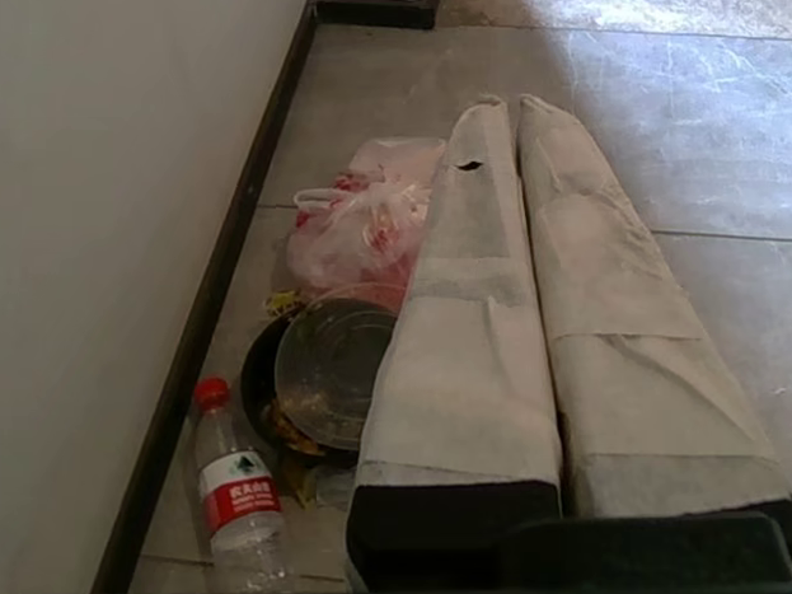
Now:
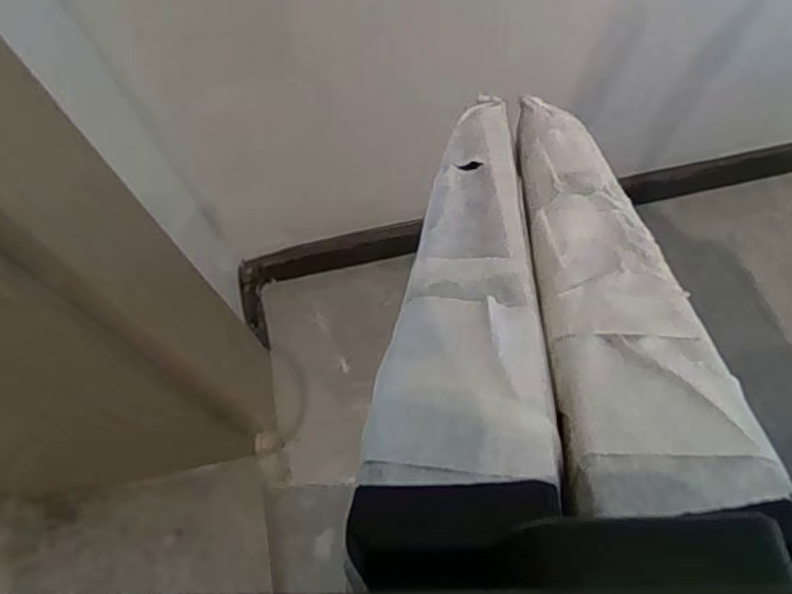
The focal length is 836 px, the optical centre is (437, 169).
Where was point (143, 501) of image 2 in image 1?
out of view
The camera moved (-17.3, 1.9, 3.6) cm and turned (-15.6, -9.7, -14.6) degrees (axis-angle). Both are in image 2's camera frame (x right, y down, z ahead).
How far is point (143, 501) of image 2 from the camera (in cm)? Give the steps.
In image 1: out of view, so can't triangulate
Depth by eye ~ 68.0 cm
